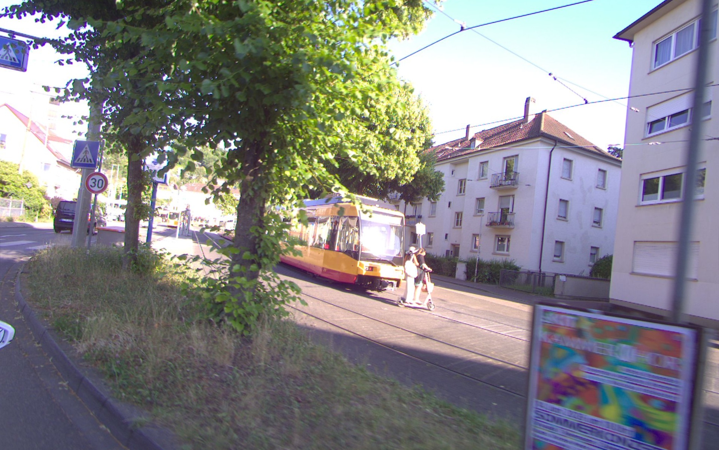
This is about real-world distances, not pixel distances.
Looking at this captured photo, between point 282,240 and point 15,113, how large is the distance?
61.8m

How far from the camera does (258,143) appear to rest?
14.4 feet

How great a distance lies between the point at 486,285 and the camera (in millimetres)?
23125

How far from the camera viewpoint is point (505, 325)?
10110 mm

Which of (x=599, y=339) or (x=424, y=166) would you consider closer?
(x=599, y=339)

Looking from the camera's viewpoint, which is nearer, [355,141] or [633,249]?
[355,141]

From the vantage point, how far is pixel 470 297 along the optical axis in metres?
15.0

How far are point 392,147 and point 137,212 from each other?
600 cm

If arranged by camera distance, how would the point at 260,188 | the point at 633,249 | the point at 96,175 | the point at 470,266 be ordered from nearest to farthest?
1. the point at 260,188
2. the point at 96,175
3. the point at 633,249
4. the point at 470,266

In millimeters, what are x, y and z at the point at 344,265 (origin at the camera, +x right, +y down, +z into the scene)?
(-591, 1030, 12889)

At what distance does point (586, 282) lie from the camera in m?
21.5

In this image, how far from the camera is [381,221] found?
1306 cm

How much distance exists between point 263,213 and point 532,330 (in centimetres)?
803

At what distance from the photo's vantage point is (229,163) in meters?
5.09

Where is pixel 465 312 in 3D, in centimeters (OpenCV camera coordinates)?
(324, 232, 1148)

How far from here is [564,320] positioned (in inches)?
498

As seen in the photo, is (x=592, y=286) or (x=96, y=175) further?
(x=592, y=286)

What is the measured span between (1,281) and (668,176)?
2212 centimetres

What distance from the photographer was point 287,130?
4.29m

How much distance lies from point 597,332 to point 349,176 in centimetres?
1589

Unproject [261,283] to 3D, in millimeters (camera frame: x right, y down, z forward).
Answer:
(-1455, 678, 5403)

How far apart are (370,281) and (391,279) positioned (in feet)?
3.66

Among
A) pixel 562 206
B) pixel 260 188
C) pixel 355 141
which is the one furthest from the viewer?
pixel 562 206
